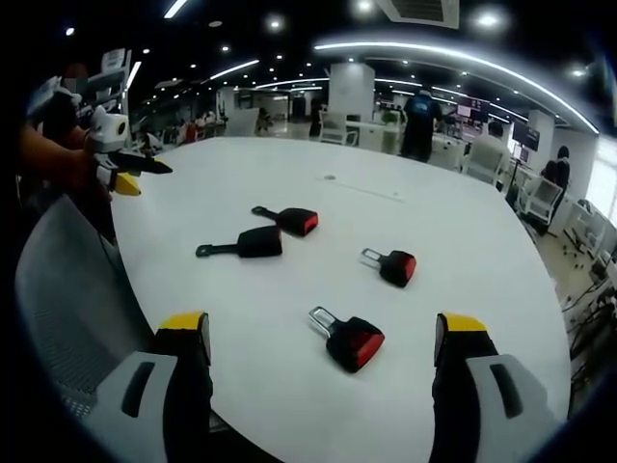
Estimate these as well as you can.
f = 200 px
Tell me which of point x=276, y=353 and point x=294, y=153 is more distant from the lens.
(A) point x=294, y=153
(B) point x=276, y=353
Answer:
A
please estimate depth for point x=376, y=193
(A) 60 centimeters
(B) 93 centimeters
(C) 39 centimeters
Answer:
A
Is point x=402, y=143 set back farther from the camera than point x=247, y=162?
(A) No
(B) Yes
Answer:
B
distance from camera to point x=369, y=336?
(A) 19 centimeters
(B) 12 centimeters
Answer:
A
Would you say point x=320, y=158 lies more than 45 centimeters from where the camera is?
(A) No
(B) Yes
Answer:
B
how far is point x=276, y=353 from point x=247, y=162 in real life
(A) 133 centimeters
(B) 62 centimeters
(C) 91 centimeters
Answer:
C
How far is point x=369, y=336 to point x=320, y=158?
(A) 139 centimeters
(B) 92 centimeters
Answer:
B
